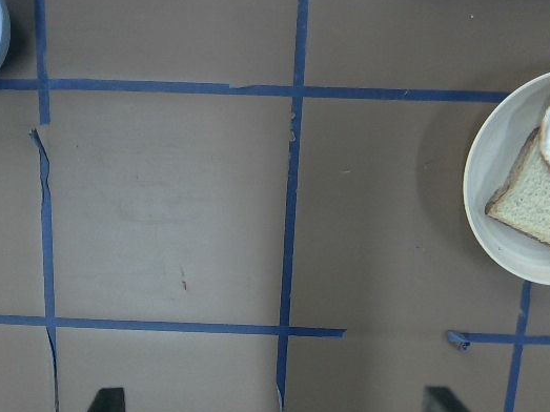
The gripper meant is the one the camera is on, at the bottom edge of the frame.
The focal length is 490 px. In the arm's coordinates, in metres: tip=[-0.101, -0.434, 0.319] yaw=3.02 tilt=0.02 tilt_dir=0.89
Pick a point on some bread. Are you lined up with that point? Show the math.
Bread: pixel (529, 202)
Spot straight below the gripper: (251, 237)
Gap right in the image ≈ 0.258 m
Gap up in the image ≈ 0.033 m
Image right, in the arm's axes = (cos(yaw), sin(yaw)) = (cos(3.02), sin(3.02)) = (-0.993, 0.121)
Image up, in the arm's axes = (-sin(yaw), cos(yaw)) = (-0.121, -0.993)
Move = gap right × image right + gap up × image up = 0.258 × (-0.993, 0.121) + 0.033 × (-0.121, -0.993) = (-0.260, -0.002) m
New position = tip + move = (-0.101, -0.434) + (-0.260, -0.002) = (-0.361, -0.436) m
Distance to move = √((-0.260)² + (-0.002)²) = 0.260 m
Lined up (within 0.02 m)? 0.260 ≥ 0.02, so no
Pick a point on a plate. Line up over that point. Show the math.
Plate: pixel (534, 262)
Spot straight below the gripper: (251, 237)
Gap right in the image ≈ 0.274 m
Gap up in the image ≈ -0.027 m
Image right, in the arm's axes = (cos(yaw), sin(yaw)) = (cos(3.02), sin(3.02)) = (-0.993, 0.121)
Image up, in the arm's axes = (-sin(yaw), cos(yaw)) = (-0.121, -0.993)
Move = gap right × image right + gap up × image up = 0.274 × (-0.993, 0.121) + (-0.027) × (-0.121, -0.993) = (-0.269, 0.060) m
New position = tip + move = (-0.101, -0.434) + (-0.269, 0.060) = (-0.370, -0.374) m
Distance to move = √((-0.269)² + 0.060²) = 0.276 m
Lined up already (within 0.02 m)? 0.276 ≥ 0.02, so no
